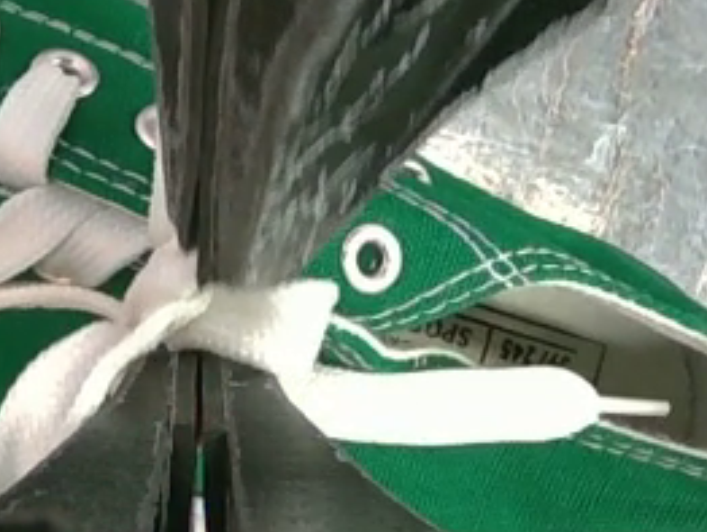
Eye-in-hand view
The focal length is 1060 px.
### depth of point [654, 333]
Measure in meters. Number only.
0.186

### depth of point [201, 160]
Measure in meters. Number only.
0.098

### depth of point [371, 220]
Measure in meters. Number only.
0.154

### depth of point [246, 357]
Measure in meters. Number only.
0.124

